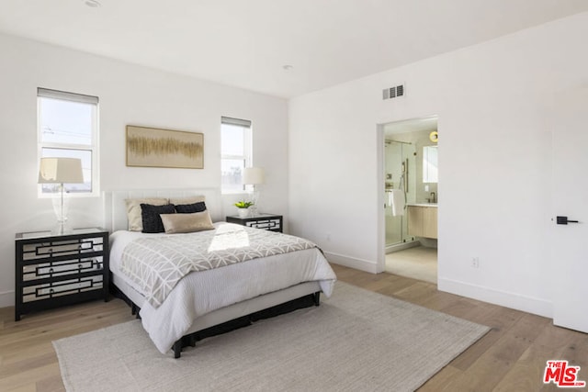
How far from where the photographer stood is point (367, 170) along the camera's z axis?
4641mm

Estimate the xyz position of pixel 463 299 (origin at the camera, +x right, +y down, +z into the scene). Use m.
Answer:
(1.85, 1.13, 3.57)

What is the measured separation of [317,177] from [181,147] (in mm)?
2161

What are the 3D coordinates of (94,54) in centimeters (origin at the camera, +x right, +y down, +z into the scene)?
(-235, -167, 386)

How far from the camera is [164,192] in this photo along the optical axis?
4.40 metres

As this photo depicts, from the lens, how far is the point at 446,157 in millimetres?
3822

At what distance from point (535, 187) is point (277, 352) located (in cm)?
285

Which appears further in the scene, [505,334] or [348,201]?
[348,201]

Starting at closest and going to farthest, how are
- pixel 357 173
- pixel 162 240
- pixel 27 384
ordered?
pixel 27 384 < pixel 162 240 < pixel 357 173

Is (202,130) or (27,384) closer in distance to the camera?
(27,384)

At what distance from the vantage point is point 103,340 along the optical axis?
104 inches

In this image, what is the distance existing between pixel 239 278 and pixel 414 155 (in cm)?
516

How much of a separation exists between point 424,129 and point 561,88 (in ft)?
11.4

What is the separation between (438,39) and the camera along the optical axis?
339cm

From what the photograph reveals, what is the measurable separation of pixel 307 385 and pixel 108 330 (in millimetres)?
1834

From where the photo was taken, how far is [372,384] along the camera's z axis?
2061 mm

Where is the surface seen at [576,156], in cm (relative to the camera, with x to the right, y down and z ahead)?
(240, -34, 278)

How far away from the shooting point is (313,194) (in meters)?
5.49

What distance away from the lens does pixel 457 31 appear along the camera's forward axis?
3232 mm

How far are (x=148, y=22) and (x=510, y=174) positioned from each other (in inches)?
151

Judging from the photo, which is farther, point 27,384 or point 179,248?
point 179,248

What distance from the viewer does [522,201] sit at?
3256 millimetres

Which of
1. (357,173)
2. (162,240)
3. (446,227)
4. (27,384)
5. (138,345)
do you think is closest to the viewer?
(27,384)
